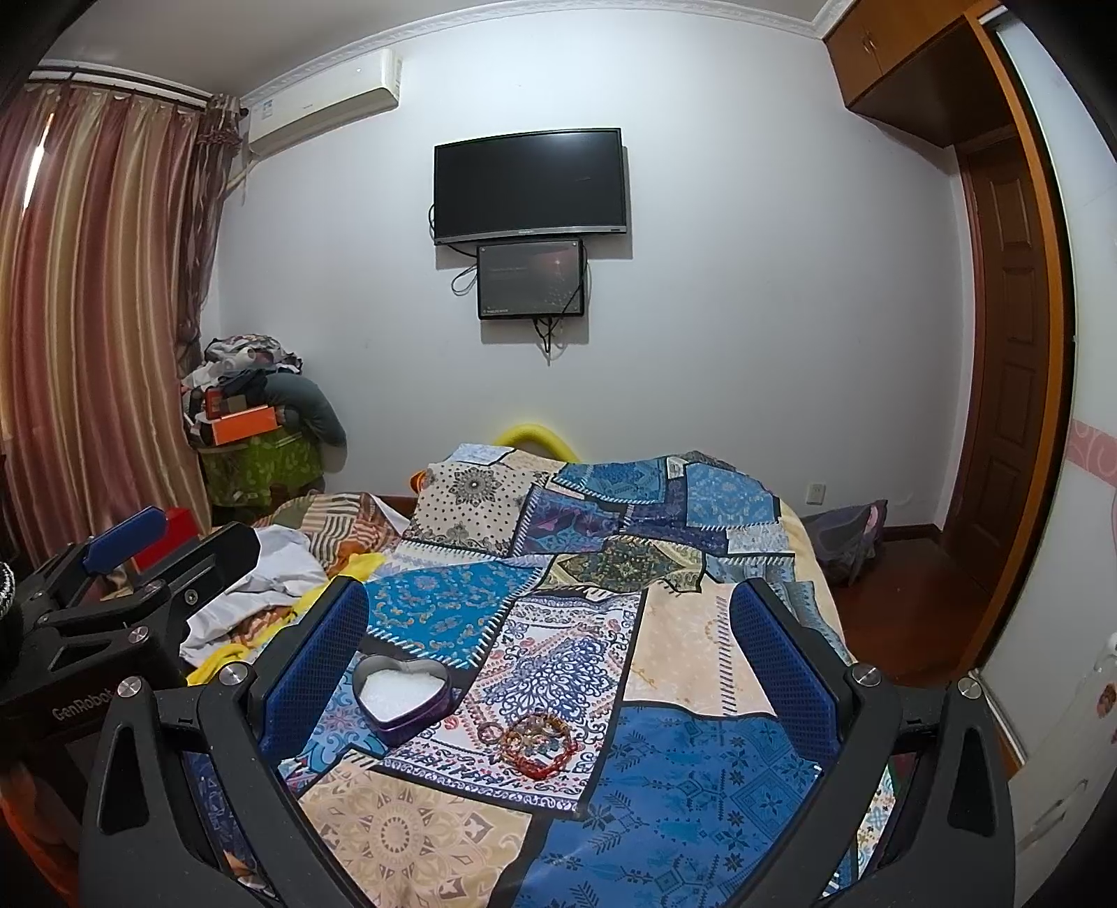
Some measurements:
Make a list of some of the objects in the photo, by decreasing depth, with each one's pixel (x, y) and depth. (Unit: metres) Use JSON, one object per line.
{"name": "white cloth", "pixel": [207, 375], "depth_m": 1.532}
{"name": "small black monitor", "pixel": [532, 279], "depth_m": 1.466}
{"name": "orange box", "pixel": [259, 420], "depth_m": 1.417}
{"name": "gray bag", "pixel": [843, 539], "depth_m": 1.362}
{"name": "black wall-mounted television", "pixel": [569, 181], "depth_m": 1.338}
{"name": "yellow cloth", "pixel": [358, 567], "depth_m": 0.746}
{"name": "heart-shaped box", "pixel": [394, 732], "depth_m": 0.312}
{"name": "red beaded bracelet", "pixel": [516, 744], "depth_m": 0.291}

